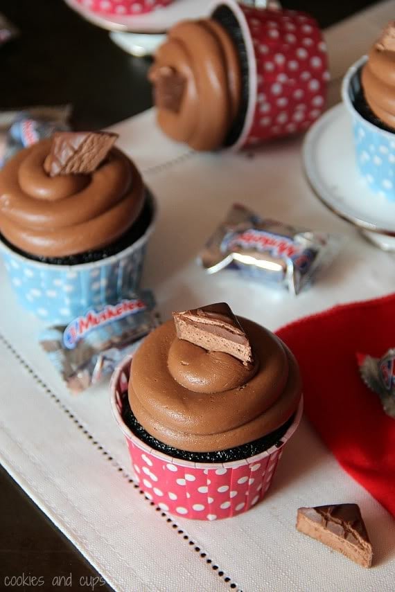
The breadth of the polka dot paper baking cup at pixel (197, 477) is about 6.3 cm.
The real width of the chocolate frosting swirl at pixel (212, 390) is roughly 6.1 cm.
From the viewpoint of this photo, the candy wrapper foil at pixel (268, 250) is 50.6 cm away.
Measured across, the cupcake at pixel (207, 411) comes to 6.7 cm.
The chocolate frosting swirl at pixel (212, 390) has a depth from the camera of 38.6 cm.
